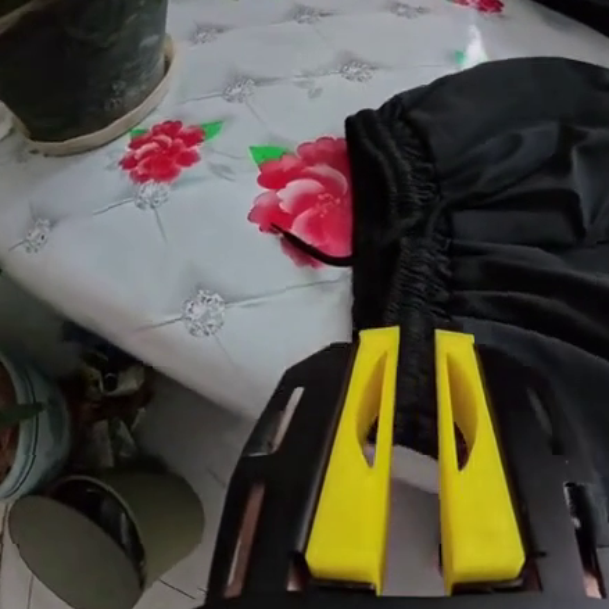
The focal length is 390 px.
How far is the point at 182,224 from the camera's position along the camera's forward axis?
31.9 cm

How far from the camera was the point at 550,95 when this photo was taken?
313 millimetres

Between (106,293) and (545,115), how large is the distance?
42.7 centimetres

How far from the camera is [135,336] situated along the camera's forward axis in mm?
308

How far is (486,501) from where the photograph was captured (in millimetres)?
62

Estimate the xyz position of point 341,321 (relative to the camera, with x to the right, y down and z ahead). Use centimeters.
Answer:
(2.6, 1.2, 27.9)

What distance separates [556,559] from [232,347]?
0.833 ft

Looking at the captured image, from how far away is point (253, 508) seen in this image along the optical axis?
73 mm

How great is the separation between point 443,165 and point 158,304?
24.8cm

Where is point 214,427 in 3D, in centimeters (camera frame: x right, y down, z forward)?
(-25.9, 32.7, 104.7)

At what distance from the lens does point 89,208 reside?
0.34 metres

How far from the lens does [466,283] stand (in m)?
0.27

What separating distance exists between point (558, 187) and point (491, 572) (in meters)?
0.31

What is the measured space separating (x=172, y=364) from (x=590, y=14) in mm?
717

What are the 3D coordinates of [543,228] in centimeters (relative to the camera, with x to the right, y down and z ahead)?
(18.8, -6.6, 27.0)

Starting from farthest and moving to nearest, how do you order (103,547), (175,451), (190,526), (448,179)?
(175,451) → (190,526) → (103,547) → (448,179)

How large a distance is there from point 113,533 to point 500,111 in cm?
90.4

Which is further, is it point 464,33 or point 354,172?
point 464,33

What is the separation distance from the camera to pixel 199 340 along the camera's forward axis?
28.9cm

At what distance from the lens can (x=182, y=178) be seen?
0.34 meters

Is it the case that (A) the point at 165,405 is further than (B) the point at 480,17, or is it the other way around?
(A) the point at 165,405

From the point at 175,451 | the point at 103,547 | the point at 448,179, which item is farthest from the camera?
the point at 175,451

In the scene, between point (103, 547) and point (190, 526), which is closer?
point (103, 547)
